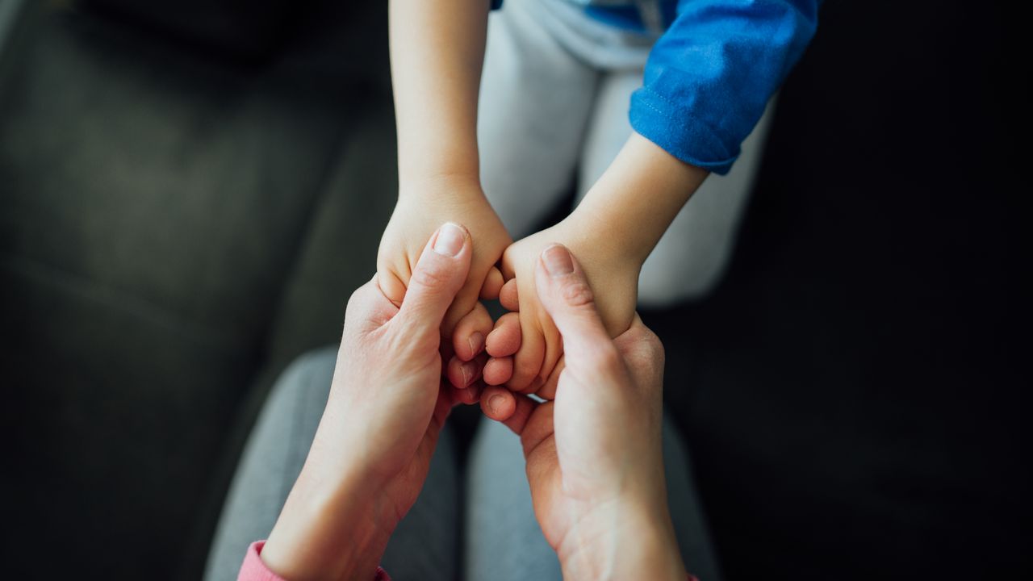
Q1. How far is the rolled-up blue cuff at (679, 132) from me, looking through this camera? Answer in centimeters. A rough figure will do.
A1. Close to 43 centimetres.

